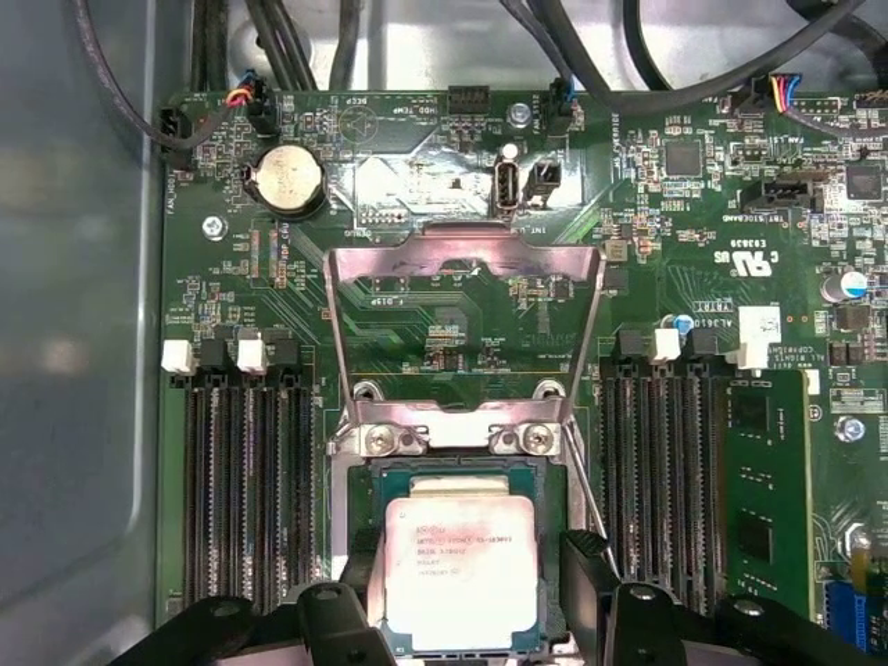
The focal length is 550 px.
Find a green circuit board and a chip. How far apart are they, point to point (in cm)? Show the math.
Green circuit board: pixel (658, 190), depth ~ 17.2 cm
Chip: pixel (683, 153), depth ~ 17.3 cm
Offset in the image plane ~ 1.5 cm
Depth offset = 17.3 - 17.2 = 0.1 cm
Straight-line distance = sqrt(offset in the image plane**2 + depth offset**2) = sqrt(1.5**2 + 0.1**2) = 1.5 cm
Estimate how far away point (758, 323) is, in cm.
17.0
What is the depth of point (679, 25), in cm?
19.0
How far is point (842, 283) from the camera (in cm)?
16.3
